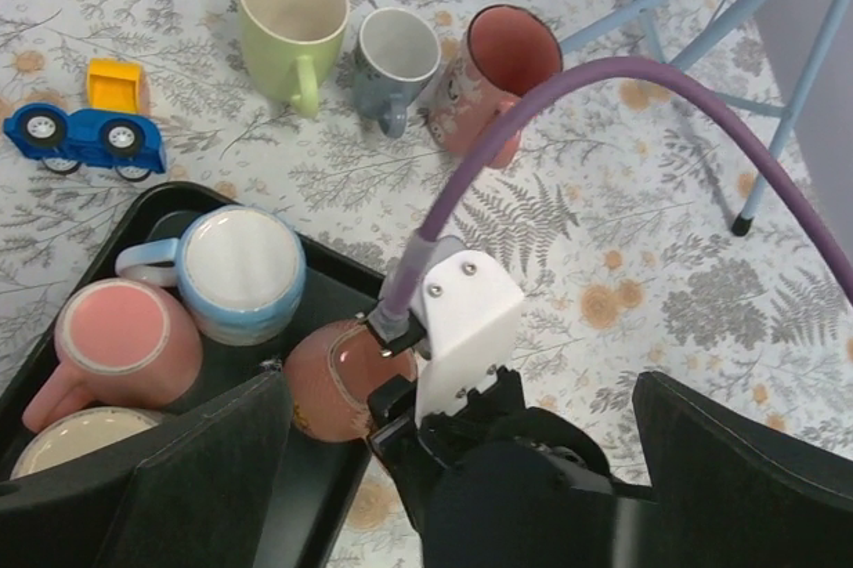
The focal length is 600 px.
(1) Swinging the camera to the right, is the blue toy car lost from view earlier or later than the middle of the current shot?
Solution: Earlier.
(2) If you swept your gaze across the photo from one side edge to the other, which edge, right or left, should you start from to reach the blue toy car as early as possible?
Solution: Left.
